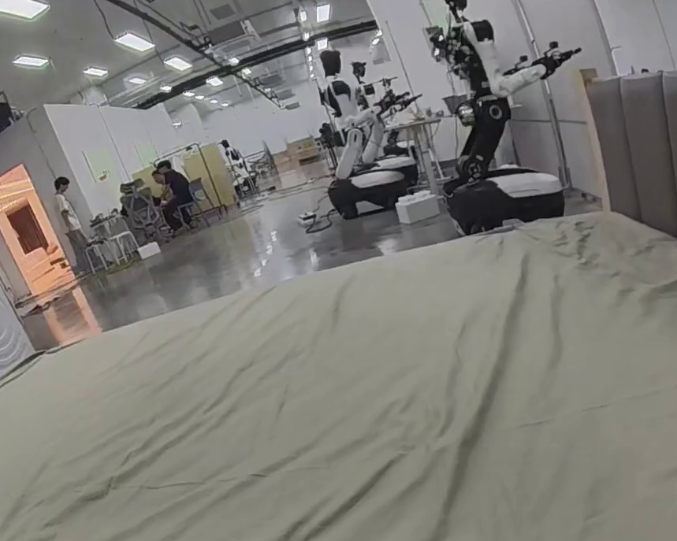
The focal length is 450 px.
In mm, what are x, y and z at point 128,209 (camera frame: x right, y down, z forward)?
(-3164, -1072, 6507)

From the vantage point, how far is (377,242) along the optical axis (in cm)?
329.1

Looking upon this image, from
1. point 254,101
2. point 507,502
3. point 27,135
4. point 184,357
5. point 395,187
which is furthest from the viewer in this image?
point 254,101

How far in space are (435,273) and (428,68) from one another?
559.3cm

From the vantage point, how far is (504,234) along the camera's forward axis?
114.5 cm

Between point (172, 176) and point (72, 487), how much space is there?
23.280 ft

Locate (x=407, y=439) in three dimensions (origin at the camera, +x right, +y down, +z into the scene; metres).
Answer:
(0.082, 0.174, 0.466)

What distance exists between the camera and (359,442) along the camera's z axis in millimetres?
477

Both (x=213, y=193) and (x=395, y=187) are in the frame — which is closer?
(x=395, y=187)

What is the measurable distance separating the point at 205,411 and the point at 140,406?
15.3cm

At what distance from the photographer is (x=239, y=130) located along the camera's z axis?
7758 millimetres

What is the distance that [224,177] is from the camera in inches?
291.42

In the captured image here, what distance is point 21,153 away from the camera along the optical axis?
6194 mm

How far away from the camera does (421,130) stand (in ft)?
13.529

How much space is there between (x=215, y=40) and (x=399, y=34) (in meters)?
3.651

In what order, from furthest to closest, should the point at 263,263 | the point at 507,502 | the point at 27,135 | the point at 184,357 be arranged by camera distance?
the point at 27,135
the point at 263,263
the point at 184,357
the point at 507,502

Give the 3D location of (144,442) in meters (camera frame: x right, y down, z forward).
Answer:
(-0.270, 0.241, 0.559)

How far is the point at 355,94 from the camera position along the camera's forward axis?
4052mm

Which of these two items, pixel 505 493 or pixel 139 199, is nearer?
pixel 505 493

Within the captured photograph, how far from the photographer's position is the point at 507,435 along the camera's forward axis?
44.0 centimetres

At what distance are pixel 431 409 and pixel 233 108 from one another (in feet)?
26.576

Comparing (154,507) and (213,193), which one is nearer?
(154,507)

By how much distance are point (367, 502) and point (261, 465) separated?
14.5 centimetres
